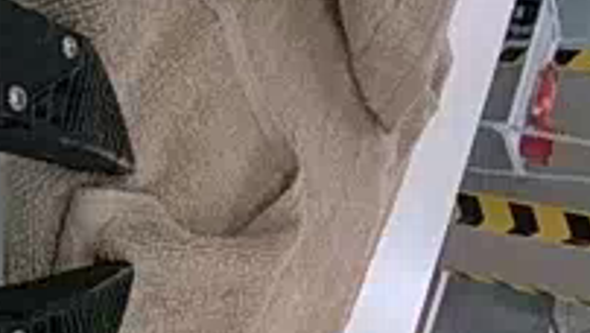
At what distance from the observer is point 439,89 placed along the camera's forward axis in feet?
1.25

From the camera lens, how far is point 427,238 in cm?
47.3

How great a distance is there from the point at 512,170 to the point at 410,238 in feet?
5.84

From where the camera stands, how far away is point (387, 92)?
1.085 ft

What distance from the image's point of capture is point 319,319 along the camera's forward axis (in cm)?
32.8

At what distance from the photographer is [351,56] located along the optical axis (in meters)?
0.32

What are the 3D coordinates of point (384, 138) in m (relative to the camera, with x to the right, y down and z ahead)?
(0.051, -0.015, 0.356)

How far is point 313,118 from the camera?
30.3 centimetres

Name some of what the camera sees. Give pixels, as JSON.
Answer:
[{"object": "towel", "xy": [202, 308]}]

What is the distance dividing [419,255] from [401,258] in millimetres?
31

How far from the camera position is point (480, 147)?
7.175 feet

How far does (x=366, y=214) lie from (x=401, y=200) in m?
0.08

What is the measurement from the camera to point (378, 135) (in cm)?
35.3

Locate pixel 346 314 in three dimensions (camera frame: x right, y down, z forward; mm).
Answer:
(29, 82, 348)

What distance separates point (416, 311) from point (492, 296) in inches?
147.11
